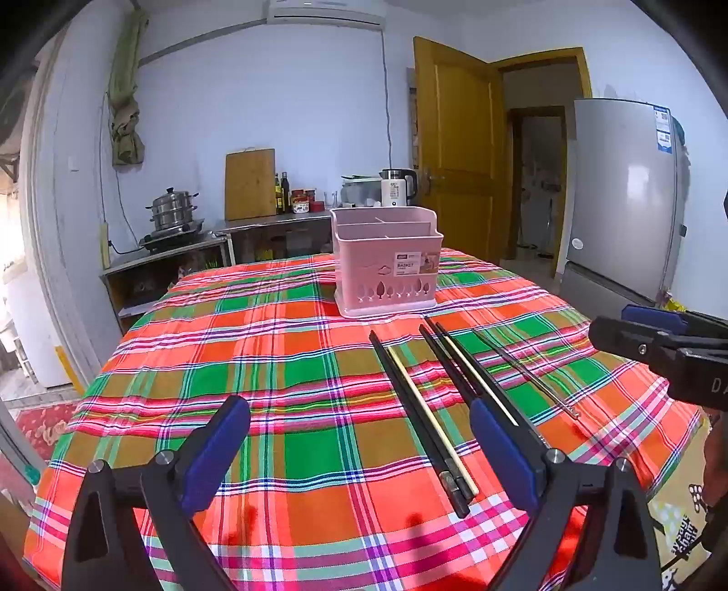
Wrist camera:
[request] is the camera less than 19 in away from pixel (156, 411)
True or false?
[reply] True
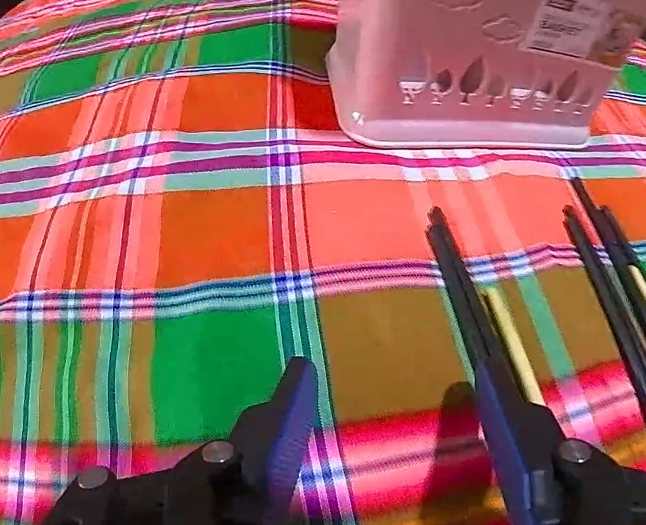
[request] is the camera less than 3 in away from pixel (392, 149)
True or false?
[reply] False
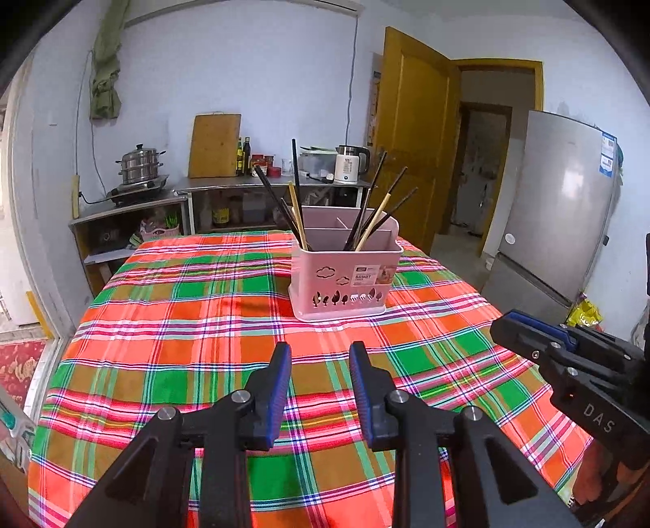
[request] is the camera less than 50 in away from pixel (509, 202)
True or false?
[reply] False
